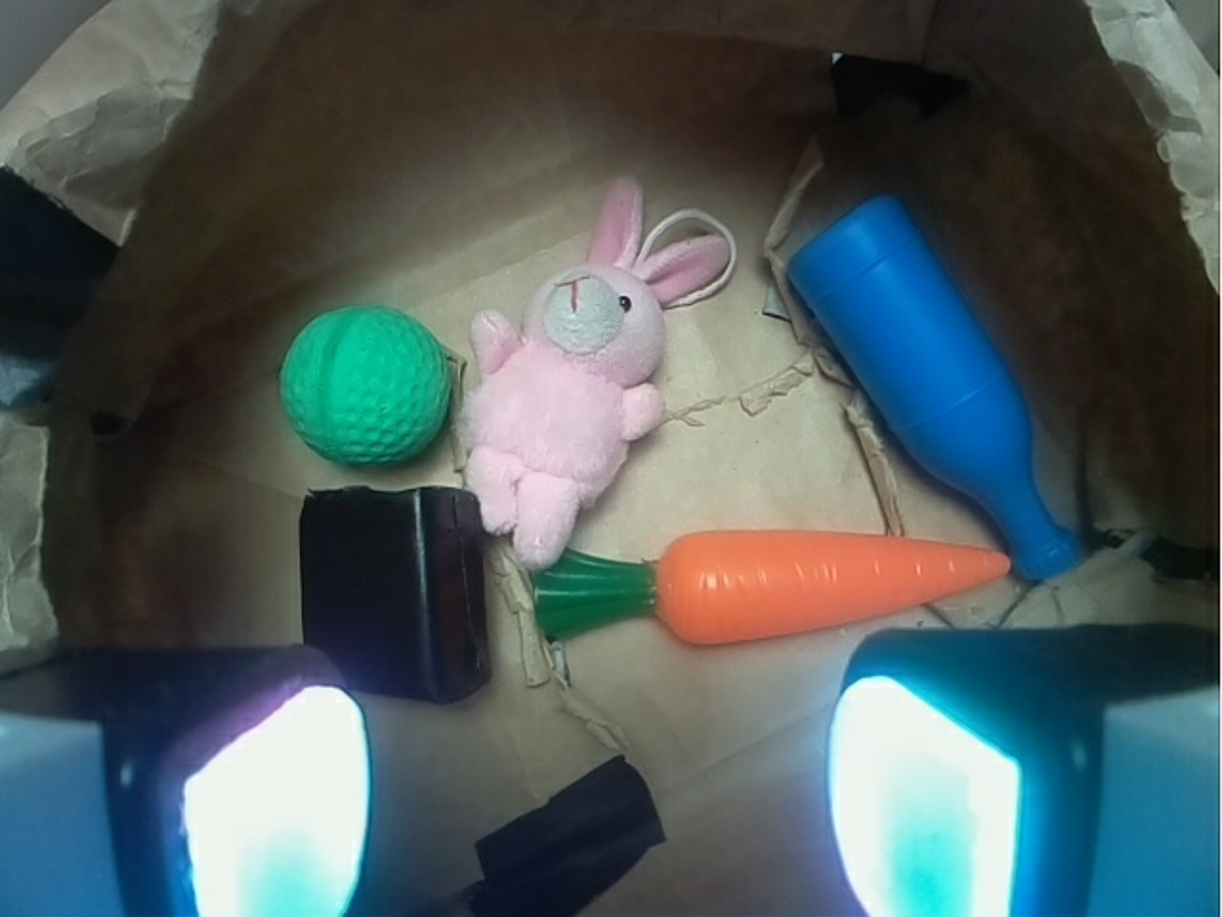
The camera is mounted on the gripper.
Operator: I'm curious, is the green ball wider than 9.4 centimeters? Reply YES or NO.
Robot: NO
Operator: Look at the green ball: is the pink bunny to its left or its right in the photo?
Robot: Right
